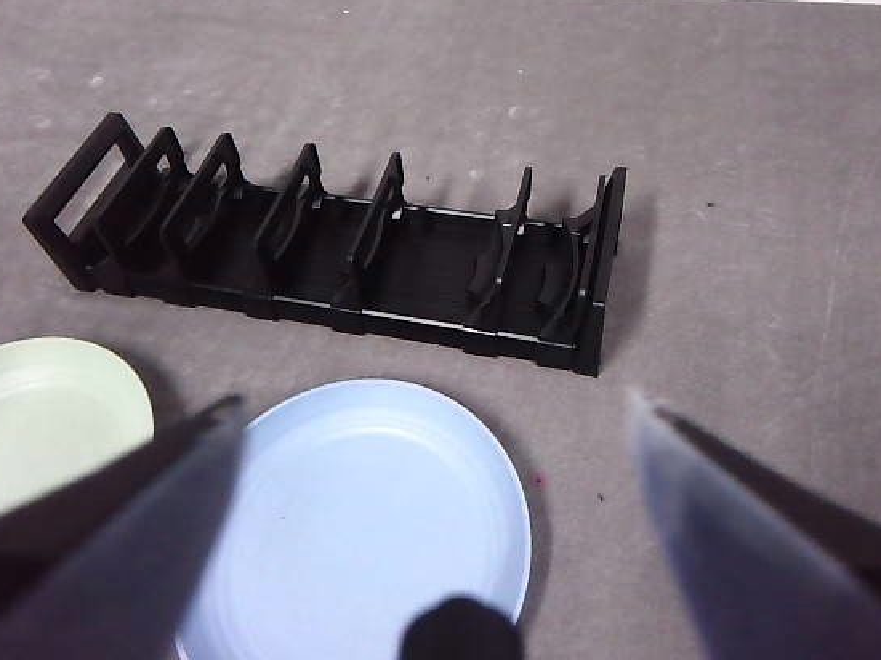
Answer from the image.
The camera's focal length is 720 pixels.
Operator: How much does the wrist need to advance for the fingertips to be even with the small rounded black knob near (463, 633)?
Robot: That'd be 18 cm.
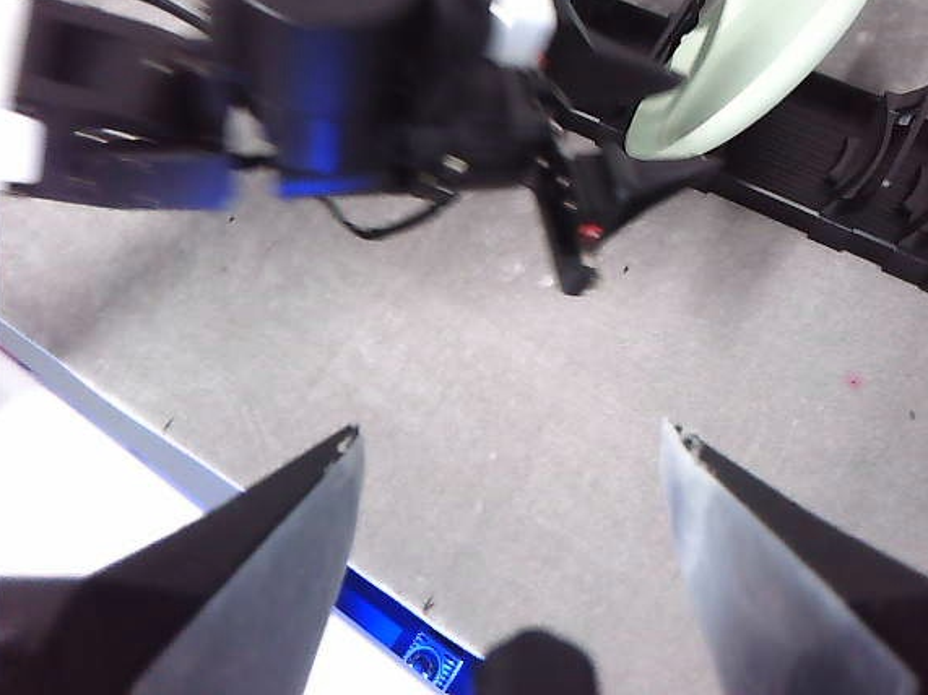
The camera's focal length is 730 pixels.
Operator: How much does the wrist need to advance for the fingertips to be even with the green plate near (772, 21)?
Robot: That'd be 31 cm.
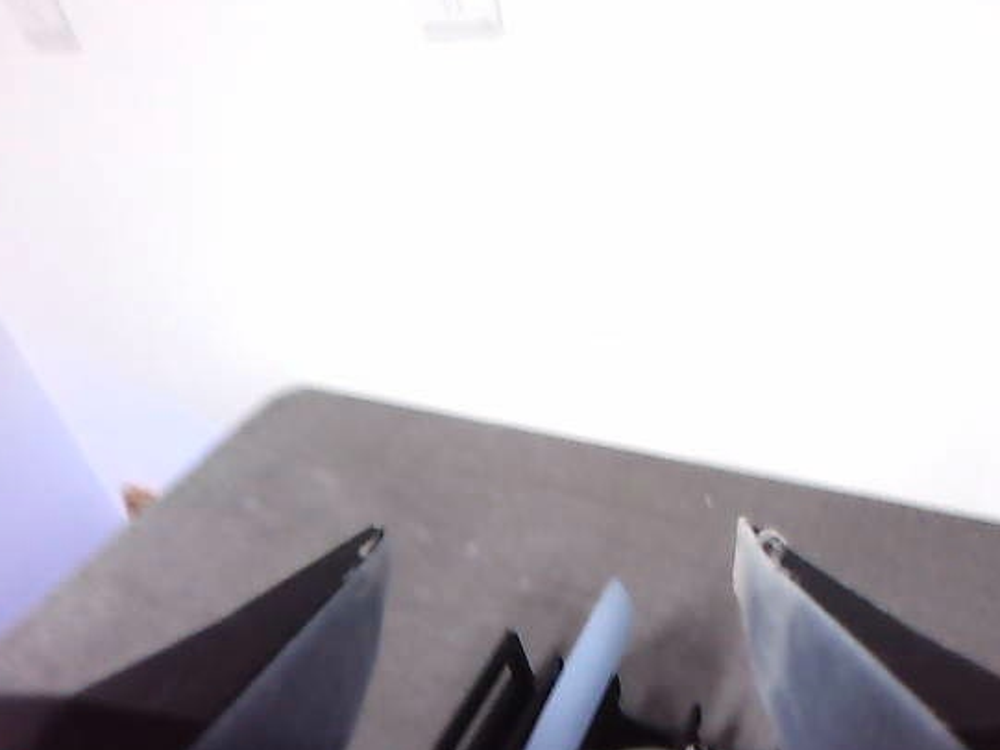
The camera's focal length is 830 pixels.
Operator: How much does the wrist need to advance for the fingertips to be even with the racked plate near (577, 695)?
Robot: That'd be 32 cm.
